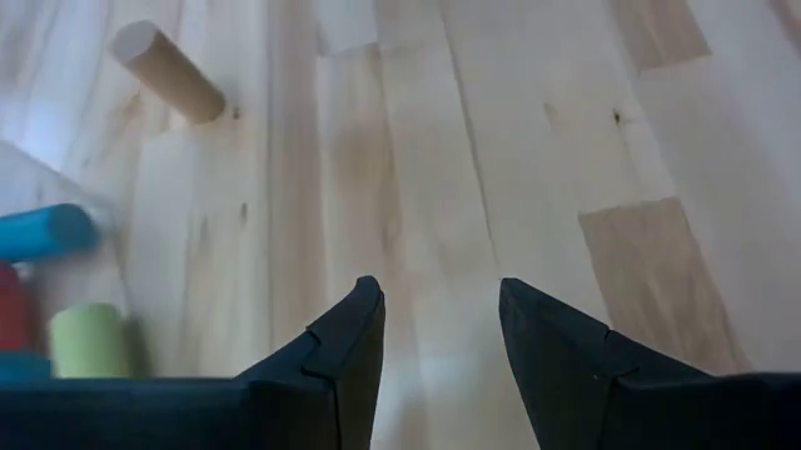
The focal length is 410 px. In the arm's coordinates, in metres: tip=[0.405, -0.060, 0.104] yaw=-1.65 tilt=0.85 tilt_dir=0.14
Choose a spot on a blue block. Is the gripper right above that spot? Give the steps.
Blue block: at (54, 230)
Where the gripper would land: (473, 355)
Offset right in the image: about -0.232 m
Offset up in the image: about 0.073 m
Image right, in the arm's axes = (cos(yaw), sin(yaw)) = (cos(-1.65), sin(-1.65)) = (-0.079, -0.997)
Image up, in the arm's axes = (-sin(yaw), cos(yaw)) = (0.997, -0.079)
Move = offset right * image right + offset up * image up = -0.232 * (-0.079, -0.997) + 0.073 * (0.997, -0.079) = (0.091, 0.226) m
New position = tip + move = (0.405, -0.060) + (0.091, 0.226) = (0.496, 0.166) m
Length of the move = sqrt(0.091^2 + 0.226^2) = 0.244 m
Lined up (within 0.02 m)? 0.244 >= 0.02, so no
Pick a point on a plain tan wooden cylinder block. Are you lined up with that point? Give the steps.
Plain tan wooden cylinder block: at (145, 51)
Where the gripper would land: (473, 355)
Offset right in the image: about -0.159 m
Offset up in the image: about 0.154 m
Image right, in the arm's axes = (cos(yaw), sin(yaw)) = (cos(-1.65), sin(-1.65)) = (-0.079, -0.997)
Image up, in the arm's axes = (-sin(yaw), cos(yaw)) = (0.997, -0.079)
Move = offset right * image right + offset up * image up = -0.159 * (-0.079, -0.997) + 0.154 * (0.997, -0.079) = (0.166, 0.146) m
New position = tip + move = (0.405, -0.060) + (0.166, 0.146) = (0.571, 0.086) m
Length of the move = sqrt(0.166^2 + 0.146^2) = 0.221 m
Lined up (within 0.02 m)? 0.221 >= 0.02, so no
